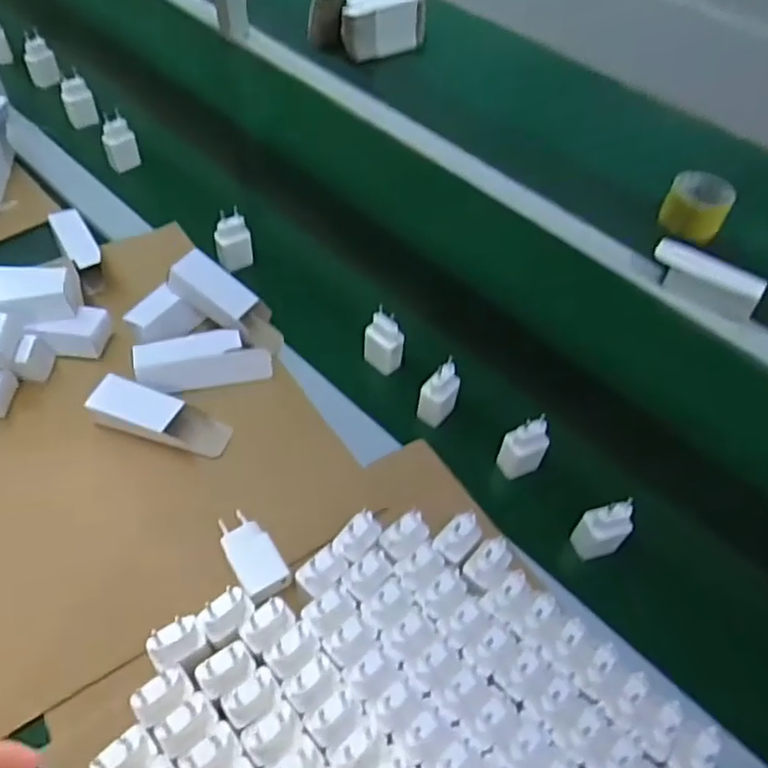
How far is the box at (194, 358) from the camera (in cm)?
66.8
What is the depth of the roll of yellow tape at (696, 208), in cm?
91.1
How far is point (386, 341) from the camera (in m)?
0.696
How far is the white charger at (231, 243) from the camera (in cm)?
79.7
